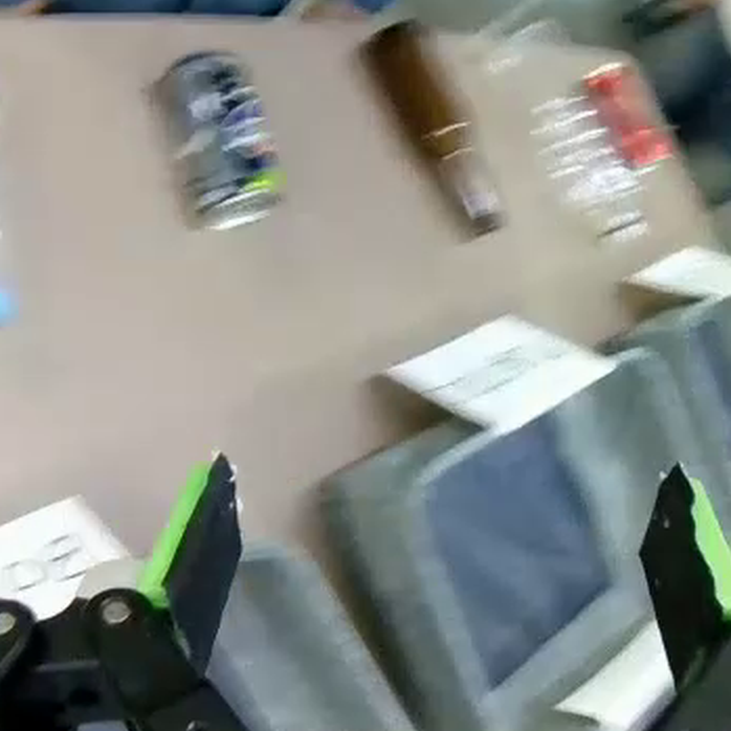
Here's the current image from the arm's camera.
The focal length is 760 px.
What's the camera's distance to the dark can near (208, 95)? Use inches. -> 18.7 inches
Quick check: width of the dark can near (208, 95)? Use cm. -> 6.3 centimetres
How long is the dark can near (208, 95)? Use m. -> 0.118 metres
